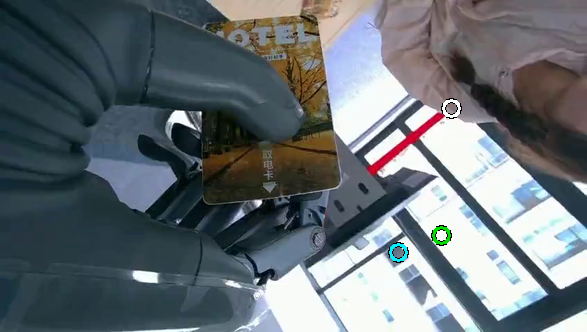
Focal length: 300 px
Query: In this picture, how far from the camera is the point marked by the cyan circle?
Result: Around 11.0 ft
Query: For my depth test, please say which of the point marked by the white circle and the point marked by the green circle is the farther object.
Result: The point marked by the green circle
